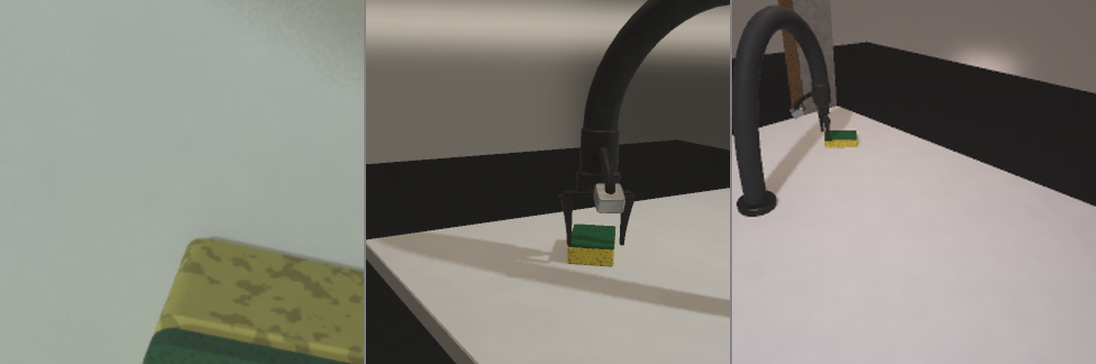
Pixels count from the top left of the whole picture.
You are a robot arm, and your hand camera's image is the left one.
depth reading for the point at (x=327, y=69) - 11.5 centimeters.
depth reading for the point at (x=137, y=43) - 12.0 centimeters.
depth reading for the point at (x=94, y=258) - 14.0 centimeters.
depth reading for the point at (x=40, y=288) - 14.5 centimeters.
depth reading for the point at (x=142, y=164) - 12.9 centimeters.
